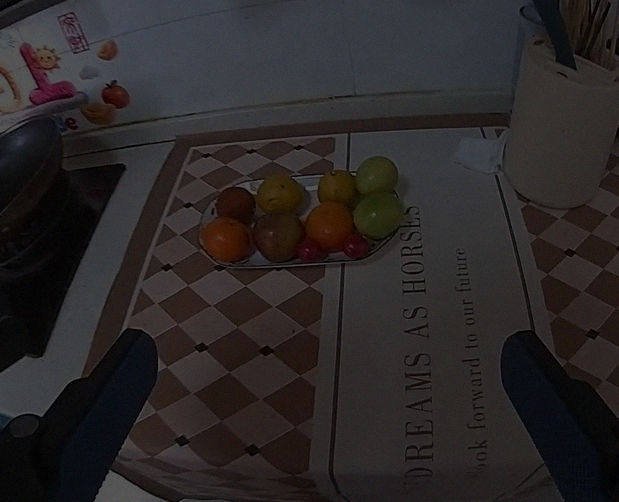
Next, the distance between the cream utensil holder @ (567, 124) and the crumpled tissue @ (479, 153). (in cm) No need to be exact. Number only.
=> 19
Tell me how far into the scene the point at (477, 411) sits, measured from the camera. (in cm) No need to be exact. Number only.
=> 41
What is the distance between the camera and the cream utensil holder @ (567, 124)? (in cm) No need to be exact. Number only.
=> 44
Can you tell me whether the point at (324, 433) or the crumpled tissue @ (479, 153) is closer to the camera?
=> point at (324, 433)
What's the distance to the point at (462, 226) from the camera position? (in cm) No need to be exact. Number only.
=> 55
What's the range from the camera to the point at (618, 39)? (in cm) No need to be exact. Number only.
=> 48
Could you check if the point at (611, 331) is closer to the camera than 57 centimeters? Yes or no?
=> yes
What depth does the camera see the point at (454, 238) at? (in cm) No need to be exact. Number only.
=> 54
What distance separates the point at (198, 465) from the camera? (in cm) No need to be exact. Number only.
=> 43
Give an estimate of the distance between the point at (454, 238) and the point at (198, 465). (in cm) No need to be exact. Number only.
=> 42
